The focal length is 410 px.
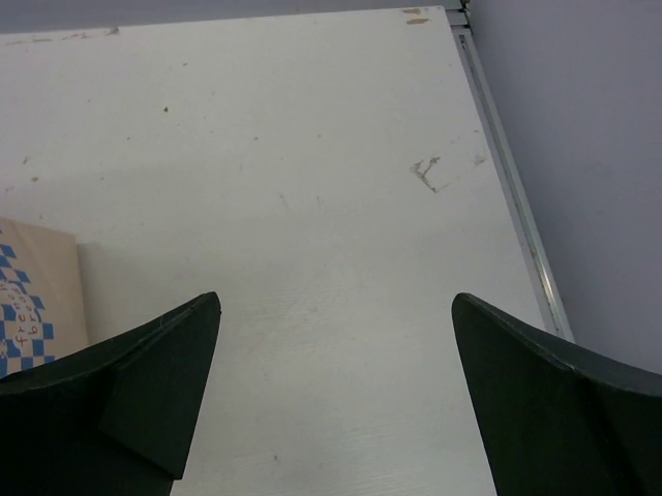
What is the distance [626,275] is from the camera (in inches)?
15.59

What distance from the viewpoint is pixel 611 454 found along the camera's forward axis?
0.064 metres

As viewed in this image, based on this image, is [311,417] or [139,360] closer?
[139,360]

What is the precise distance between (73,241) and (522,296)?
1.604 ft

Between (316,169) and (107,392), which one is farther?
(316,169)

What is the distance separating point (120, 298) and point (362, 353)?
25.5 centimetres

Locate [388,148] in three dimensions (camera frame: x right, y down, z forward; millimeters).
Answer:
(59, -129, 493)

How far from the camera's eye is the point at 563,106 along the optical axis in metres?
0.445

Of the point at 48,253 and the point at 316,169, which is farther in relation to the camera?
the point at 316,169

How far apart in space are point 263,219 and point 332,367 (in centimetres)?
17.7

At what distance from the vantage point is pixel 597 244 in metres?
0.426

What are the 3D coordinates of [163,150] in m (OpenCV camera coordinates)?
(-0.203, -0.121, 0.468)

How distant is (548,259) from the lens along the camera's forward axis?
50.2cm

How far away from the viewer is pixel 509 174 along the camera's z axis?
51.3cm

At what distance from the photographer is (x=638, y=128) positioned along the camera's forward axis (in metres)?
0.361

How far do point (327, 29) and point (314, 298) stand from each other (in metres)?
0.364

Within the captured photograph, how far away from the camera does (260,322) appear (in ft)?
1.376

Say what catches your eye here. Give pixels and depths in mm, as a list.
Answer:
- metal strip (521, 227): 489 mm
- bag (39, 298): 316 mm
